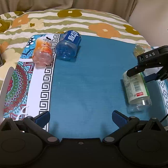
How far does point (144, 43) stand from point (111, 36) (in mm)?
322

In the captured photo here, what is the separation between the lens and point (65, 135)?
0.187 meters

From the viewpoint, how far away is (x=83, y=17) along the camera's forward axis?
2.612ft

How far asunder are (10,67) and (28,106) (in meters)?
0.122

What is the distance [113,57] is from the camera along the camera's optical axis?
32.5 centimetres

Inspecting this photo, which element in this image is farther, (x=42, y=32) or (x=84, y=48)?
(x=42, y=32)

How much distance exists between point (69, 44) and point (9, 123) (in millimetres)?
230

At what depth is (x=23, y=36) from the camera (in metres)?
0.599

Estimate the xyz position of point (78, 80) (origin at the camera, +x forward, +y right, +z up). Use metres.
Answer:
(0.258, -0.014, 0.008)

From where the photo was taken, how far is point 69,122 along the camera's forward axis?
203 millimetres

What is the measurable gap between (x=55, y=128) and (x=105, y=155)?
0.174 meters

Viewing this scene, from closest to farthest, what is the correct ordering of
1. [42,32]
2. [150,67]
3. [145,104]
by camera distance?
[150,67], [145,104], [42,32]

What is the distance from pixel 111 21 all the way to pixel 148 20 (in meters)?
0.490

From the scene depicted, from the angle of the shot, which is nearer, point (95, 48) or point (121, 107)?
point (121, 107)

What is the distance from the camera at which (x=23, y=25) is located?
0.684 m

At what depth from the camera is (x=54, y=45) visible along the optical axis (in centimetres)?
31.1

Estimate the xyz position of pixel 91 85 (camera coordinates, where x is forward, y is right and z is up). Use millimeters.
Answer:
(258, 21, -4)

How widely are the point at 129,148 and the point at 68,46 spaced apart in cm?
25.6

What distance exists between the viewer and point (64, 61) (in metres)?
0.284

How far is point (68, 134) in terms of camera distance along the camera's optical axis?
190mm

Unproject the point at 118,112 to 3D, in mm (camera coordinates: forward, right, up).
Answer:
(126, 49, -40)

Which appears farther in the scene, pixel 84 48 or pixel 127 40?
pixel 127 40

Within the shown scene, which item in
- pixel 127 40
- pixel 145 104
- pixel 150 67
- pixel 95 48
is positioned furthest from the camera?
pixel 127 40
